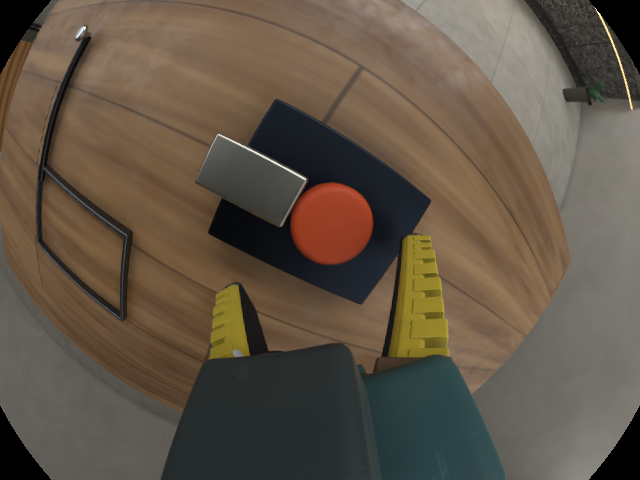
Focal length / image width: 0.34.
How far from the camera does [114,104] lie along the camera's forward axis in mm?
111

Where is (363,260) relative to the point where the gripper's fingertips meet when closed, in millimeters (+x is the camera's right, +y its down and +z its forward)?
(30, -10, 14)

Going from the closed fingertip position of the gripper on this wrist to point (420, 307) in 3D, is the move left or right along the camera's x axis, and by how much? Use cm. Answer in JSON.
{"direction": "right", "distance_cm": 3.5}

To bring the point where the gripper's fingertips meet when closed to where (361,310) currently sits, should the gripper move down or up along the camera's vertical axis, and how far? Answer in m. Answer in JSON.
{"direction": "down", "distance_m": 0.048}

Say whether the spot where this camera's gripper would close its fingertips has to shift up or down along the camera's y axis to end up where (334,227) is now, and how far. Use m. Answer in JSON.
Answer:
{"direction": "up", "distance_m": 0.031}

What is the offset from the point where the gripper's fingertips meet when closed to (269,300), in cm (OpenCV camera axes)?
(-5.0, 3.2, 5.7)

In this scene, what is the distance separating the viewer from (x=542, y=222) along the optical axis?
0.22m

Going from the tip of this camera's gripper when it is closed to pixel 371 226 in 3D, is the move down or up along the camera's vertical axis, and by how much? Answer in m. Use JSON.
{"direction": "up", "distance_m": 0.032}

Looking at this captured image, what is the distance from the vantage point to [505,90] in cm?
77.9

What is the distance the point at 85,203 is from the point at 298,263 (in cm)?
23.7

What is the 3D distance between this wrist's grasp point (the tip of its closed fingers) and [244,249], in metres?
0.06

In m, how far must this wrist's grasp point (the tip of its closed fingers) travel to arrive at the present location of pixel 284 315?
0.09

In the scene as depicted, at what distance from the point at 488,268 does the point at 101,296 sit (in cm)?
51.0

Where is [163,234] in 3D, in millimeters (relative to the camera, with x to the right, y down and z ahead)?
(-143, -5, 163)

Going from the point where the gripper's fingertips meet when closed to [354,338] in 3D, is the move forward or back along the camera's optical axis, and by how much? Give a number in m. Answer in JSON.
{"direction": "forward", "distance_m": 0.087}

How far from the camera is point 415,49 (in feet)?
0.43

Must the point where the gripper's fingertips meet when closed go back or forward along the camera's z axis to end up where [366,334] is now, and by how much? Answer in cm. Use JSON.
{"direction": "forward", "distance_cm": 8.7}

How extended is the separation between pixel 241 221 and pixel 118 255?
6.70 inches

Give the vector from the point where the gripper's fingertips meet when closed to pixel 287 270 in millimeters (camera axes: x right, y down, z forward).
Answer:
(-24, -4, 9)

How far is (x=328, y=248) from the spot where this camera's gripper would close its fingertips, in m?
0.03
